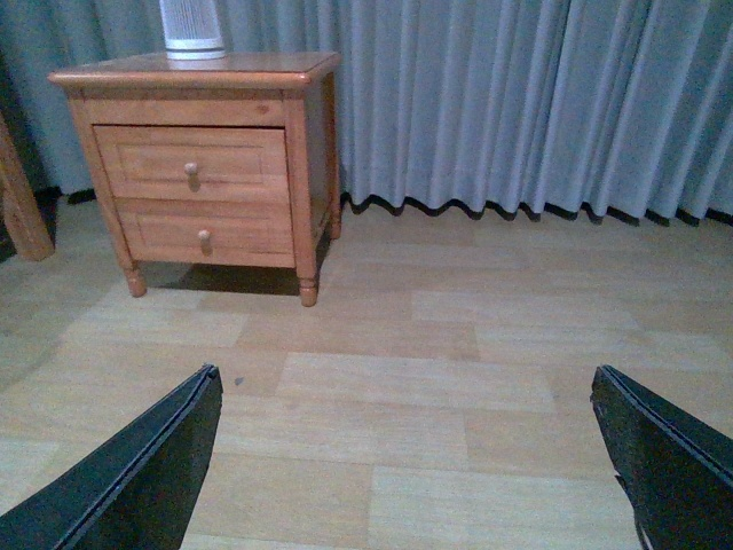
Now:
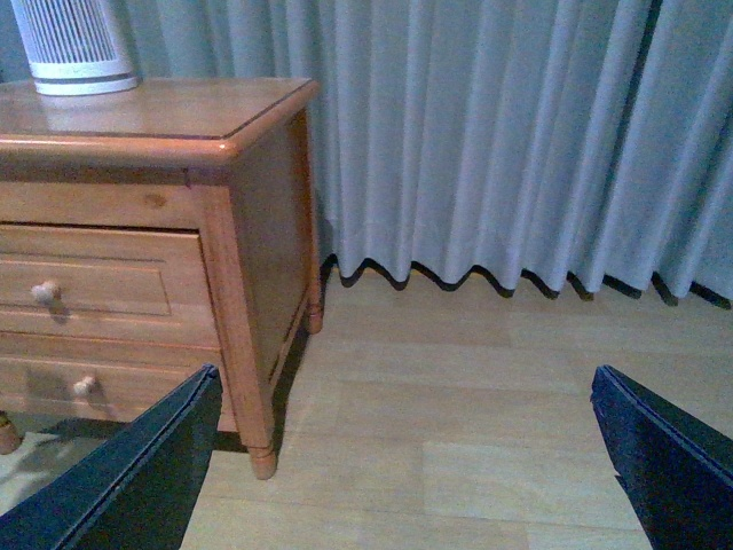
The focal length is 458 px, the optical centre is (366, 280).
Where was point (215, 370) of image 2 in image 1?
on the gripper
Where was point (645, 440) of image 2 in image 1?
on the gripper
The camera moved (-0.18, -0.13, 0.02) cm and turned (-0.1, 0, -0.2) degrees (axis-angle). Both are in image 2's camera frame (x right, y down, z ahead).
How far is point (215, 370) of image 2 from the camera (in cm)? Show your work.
Same point in image 1: it moves with the camera, so can't triangulate
Depth by eye: about 9.9 cm
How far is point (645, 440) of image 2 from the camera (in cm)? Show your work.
Same point in image 1: it moves with the camera, so can't triangulate
Depth by eye: about 8.4 cm
